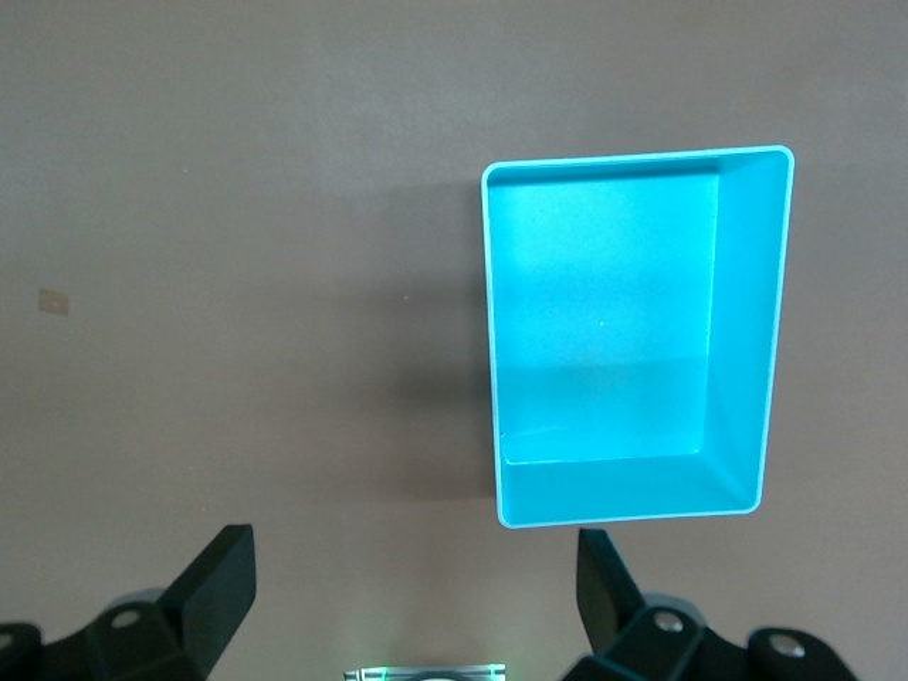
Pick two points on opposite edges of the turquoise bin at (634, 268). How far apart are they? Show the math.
Actual span ≈ 25.5 cm
Opposite edges: (490, 344), (778, 330)
Apparent span = √((778 − 490)² + (344 − 330)²) = 288 px
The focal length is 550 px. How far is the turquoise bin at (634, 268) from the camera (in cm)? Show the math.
Depth = focal length × actual span / apparent span = 550 × 25.5 / 288 = 48.7 cm
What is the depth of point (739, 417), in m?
0.508
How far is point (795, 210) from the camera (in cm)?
52.3
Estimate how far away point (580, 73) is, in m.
0.491
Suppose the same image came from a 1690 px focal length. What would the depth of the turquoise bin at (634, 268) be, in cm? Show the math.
Depth = focal length × actual span / apparent span = 1690 × 25.5 / 288 = 149.6 cm
